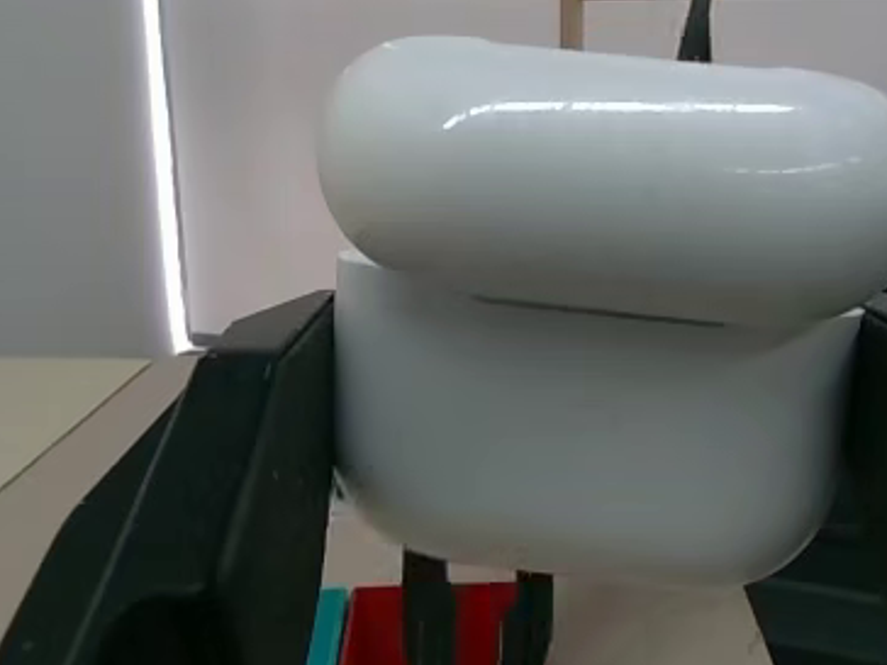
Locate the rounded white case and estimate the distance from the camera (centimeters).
600,347, 9.0 cm
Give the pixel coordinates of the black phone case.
Not in view.
